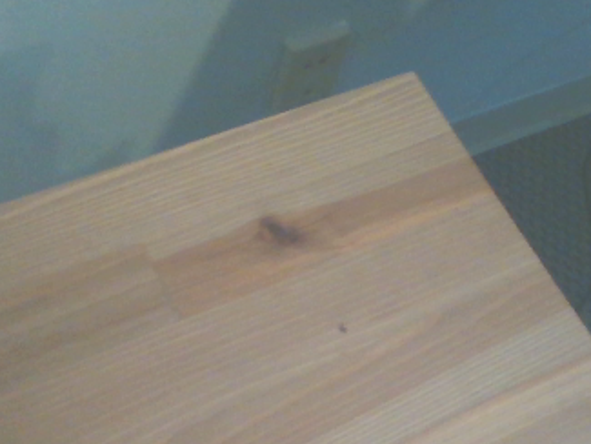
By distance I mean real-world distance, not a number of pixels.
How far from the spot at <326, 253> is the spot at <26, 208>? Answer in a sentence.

The 3D distance between the spot at <26, 208> and the spot at <326, 253> comes to 14.2 centimetres.

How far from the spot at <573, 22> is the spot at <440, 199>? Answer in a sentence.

The 3D distance between the spot at <440, 199> and the spot at <573, 22> comes to 83.1 centimetres.

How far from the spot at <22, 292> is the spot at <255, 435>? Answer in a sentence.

The 3D distance between the spot at <255, 435> and the spot at <22, 292> comes to 12.0 centimetres.

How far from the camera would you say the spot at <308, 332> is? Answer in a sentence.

From where the picture was taken, the spot at <308, 332> is about 50.8 centimetres away.

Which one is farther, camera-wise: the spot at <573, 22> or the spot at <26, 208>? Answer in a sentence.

Between the spot at <573, 22> and the spot at <26, 208>, the more distant from the lens is the spot at <573, 22>.

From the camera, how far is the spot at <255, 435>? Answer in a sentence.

The spot at <255, 435> is at a depth of 47.7 centimetres.

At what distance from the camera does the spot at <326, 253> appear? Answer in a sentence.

The depth of the spot at <326, 253> is 53.2 centimetres.

